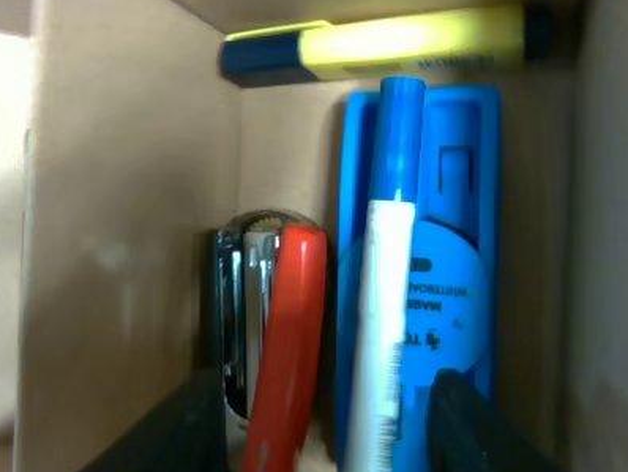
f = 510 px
In gripper coordinates, the offset from the fingertips to the yellow highlighter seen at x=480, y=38 is 5.2 centimeters right, 5.1 centimeters up and 10.3 centimeters forward.
